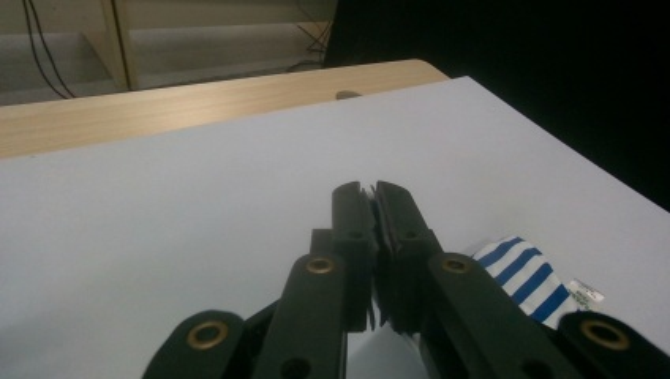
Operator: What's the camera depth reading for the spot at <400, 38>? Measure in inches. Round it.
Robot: 54 inches
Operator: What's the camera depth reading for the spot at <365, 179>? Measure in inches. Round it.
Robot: 13 inches
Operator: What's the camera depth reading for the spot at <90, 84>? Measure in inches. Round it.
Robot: 51 inches
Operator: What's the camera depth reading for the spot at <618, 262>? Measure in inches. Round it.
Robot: 14 inches
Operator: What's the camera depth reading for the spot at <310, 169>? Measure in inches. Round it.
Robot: 13 inches
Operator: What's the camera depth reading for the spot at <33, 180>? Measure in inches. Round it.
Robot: 10 inches
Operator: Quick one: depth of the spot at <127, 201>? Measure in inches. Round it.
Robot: 10 inches
